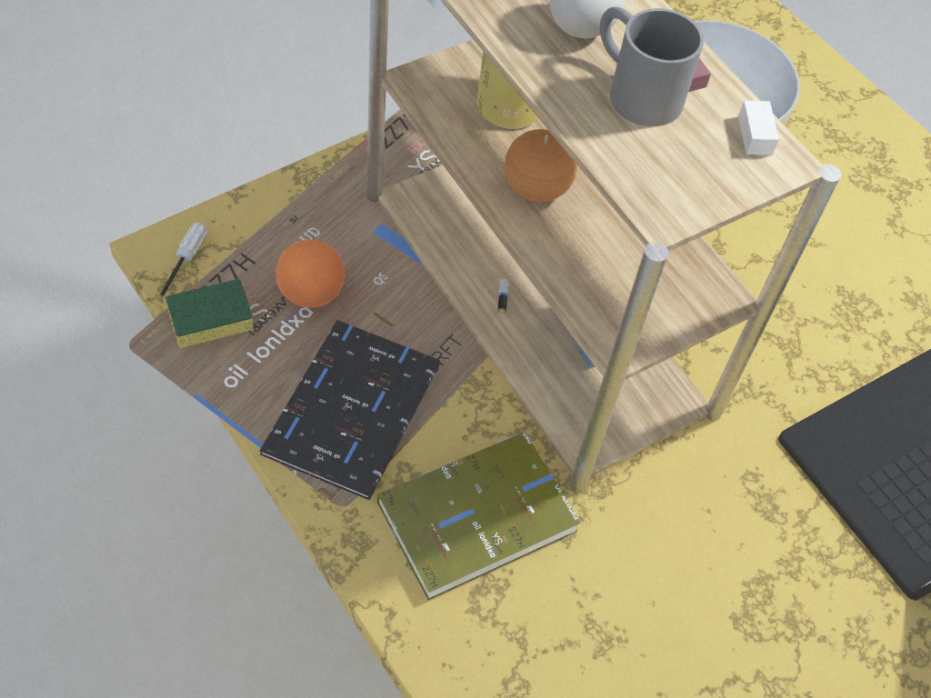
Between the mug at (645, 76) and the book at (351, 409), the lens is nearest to the mug.
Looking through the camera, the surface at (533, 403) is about 1.38 m away.
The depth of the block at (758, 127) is 1.05 m.
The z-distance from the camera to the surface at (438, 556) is 1.25 m.
